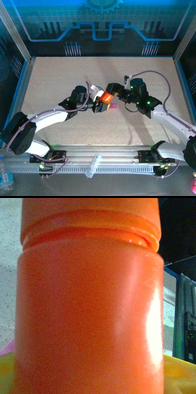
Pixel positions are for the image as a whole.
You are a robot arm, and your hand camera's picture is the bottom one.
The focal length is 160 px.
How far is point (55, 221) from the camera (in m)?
0.050
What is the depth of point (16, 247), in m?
0.361
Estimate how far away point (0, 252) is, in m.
0.335
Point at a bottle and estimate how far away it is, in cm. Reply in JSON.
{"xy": [89, 312], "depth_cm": 4.6}
